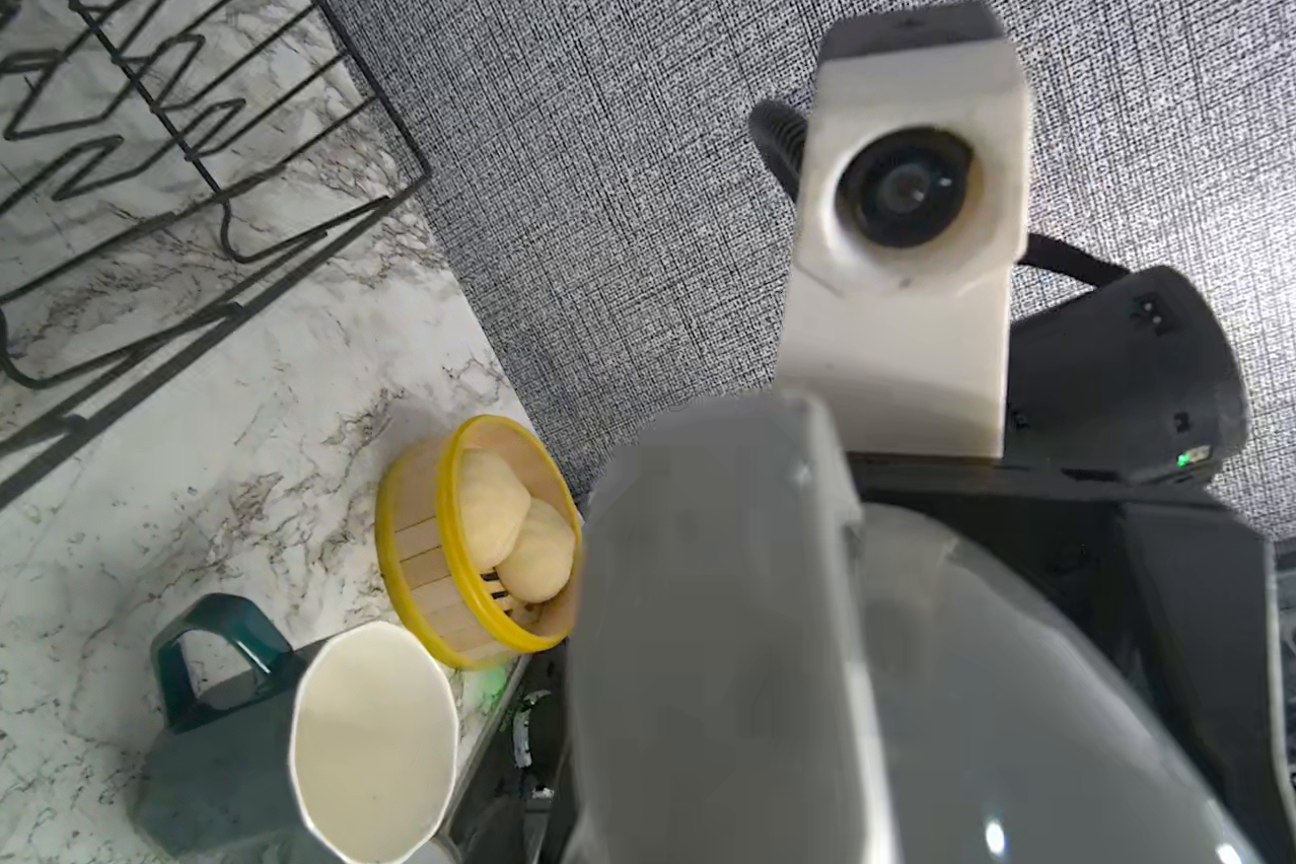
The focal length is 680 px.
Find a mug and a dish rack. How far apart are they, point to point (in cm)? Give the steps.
Mug: pixel (245, 794), depth ≈ 23.3 cm
Dish rack: pixel (83, 135), depth ≈ 35.2 cm
Difference across the image ≈ 30.2 cm
Depth difference = 35.2 - 23.3 = 11.9 cm
Total distance = sqrt(difference across the image^2 + depth difference^2) = sqrt(30.2^2 + 11.9^2) = 32.5 cm
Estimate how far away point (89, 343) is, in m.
0.321
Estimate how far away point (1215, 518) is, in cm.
11.7
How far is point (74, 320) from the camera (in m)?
0.319
